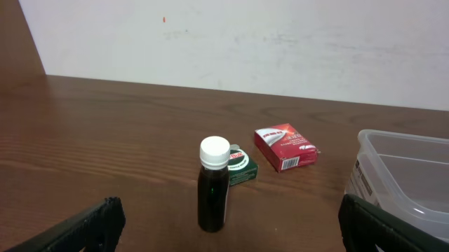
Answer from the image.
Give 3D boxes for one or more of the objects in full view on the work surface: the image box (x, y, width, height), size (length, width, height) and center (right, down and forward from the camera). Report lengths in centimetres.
1. black bottle: [198, 136, 32, 96], [3.0, 2.9, 11.4], [-1.1, 7.0, 24.2] cm

